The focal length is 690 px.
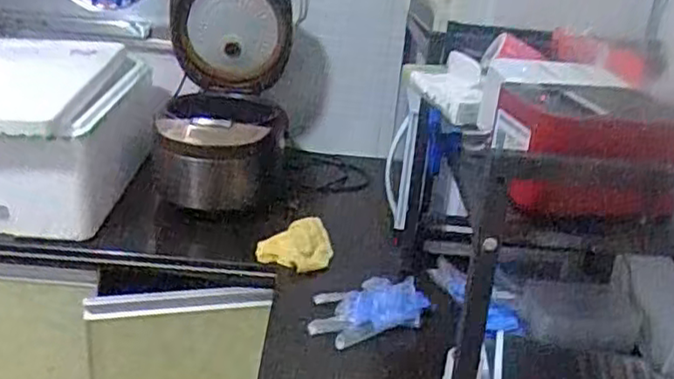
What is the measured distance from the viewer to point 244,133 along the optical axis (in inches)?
49.11

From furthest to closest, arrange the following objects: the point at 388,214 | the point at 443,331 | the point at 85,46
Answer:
the point at 85,46 → the point at 388,214 → the point at 443,331

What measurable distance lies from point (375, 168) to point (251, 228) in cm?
40.7

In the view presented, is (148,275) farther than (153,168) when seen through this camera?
No

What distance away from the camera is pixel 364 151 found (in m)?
1.76

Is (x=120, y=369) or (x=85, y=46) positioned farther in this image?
(x=85, y=46)

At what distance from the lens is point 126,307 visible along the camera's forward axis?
1.14 meters

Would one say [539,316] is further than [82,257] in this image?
No

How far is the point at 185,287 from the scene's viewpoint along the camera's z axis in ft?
3.88

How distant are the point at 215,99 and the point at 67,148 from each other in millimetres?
518

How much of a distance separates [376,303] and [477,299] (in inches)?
6.11

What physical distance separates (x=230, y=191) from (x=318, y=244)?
0.23 metres

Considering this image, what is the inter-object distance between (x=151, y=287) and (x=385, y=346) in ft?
1.41

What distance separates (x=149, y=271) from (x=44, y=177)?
0.23m

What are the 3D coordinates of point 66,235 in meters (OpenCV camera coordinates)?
(-0.460, 0.078, 1.170)

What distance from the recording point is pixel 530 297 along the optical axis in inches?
40.59

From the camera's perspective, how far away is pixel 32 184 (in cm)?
114.4

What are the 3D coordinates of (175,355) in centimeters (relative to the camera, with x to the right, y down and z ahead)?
(-29.6, 30.5, 126.2)

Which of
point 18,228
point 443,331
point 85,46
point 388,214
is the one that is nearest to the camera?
point 443,331

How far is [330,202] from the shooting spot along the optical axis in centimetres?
142.9

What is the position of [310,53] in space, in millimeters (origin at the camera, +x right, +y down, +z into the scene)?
(-67, -342, 1731)

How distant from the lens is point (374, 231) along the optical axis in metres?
1.33

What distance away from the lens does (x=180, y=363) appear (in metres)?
1.27
